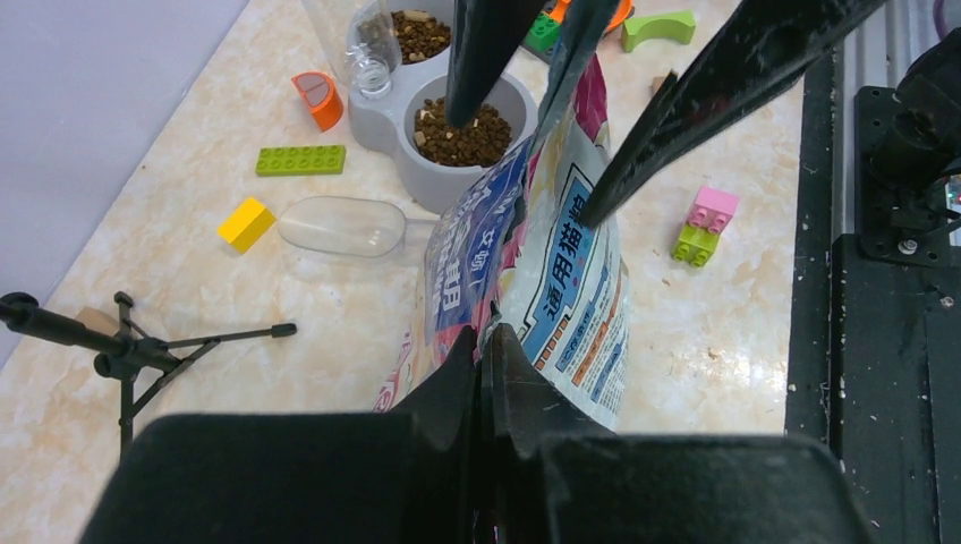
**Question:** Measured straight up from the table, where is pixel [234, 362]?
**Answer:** 0.0 inches

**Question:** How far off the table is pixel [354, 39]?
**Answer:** 4.8 inches

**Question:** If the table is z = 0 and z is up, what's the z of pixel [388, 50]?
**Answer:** 3.7 inches

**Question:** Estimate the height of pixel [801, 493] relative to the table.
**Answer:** 15.1 inches

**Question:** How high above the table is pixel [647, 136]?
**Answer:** 12.5 inches

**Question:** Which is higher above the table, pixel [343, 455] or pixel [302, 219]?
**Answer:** pixel [343, 455]

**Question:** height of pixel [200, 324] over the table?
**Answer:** 0.0 inches

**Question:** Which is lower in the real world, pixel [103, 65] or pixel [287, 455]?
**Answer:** pixel [103, 65]

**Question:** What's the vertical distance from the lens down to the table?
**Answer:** 16.7 inches

